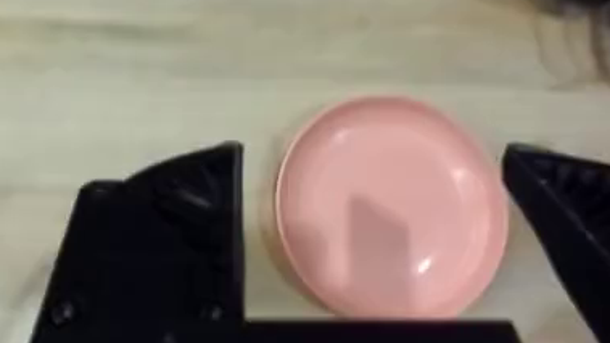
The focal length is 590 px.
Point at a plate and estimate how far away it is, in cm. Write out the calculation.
Pixel: (388, 205)
Edges: (274, 206), (507, 206)
Size in the image = 507 - 274 = 233 px
Real size ~ 18.5 cm
Distance from the camera = focal length * real size / size in the image = 590 * 18.5 / 233 = 46.8 cm
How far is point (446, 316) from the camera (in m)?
0.440
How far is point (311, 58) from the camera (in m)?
0.496
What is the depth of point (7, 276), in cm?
42.7
